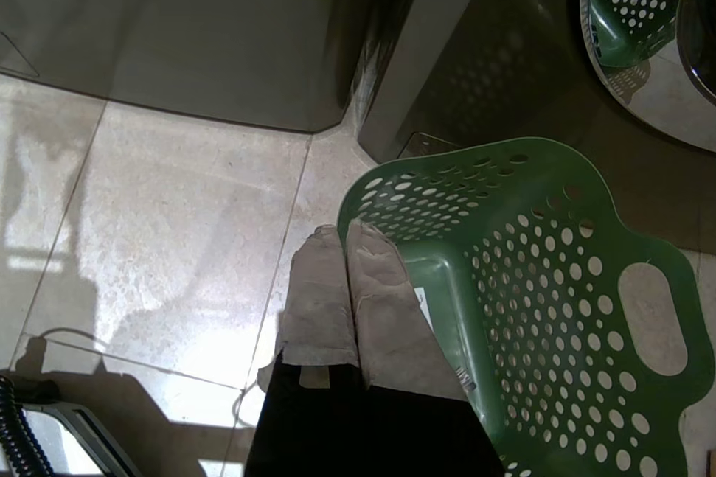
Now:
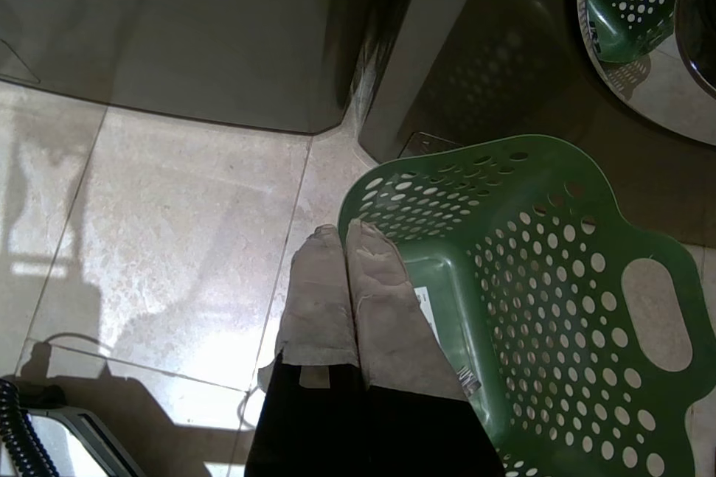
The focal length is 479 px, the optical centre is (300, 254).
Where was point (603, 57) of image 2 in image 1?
[604, 61]
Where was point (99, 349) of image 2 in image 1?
[94, 344]
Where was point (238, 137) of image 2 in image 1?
[237, 134]
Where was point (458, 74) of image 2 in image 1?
[459, 76]
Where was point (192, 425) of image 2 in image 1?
[186, 422]
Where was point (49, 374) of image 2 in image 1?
[43, 369]
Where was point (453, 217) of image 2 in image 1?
[452, 218]
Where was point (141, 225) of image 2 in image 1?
[139, 221]
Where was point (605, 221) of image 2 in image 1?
[602, 225]
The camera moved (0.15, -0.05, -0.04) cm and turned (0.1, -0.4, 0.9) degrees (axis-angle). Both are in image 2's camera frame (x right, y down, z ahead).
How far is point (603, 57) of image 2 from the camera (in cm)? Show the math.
In image 1: (604, 61)
Lens distortion: small
With the camera's turn undone = (604, 61) rotated by (-0.1, 0.4, -0.9) degrees = (605, 56)
Disparity in x = 605 - 603 = 2 px, too small to triangulate
Depth by eye ≈ 41.4 cm
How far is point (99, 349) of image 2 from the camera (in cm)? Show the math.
In image 1: (94, 344)
Lens distortion: small
With the camera's turn undone = (94, 344) rotated by (-0.1, 0.4, -0.9) degrees = (99, 348)
Disparity in y = 348 - 349 = -1 px, too small to triangulate
Depth by eye ≈ 69.4 cm
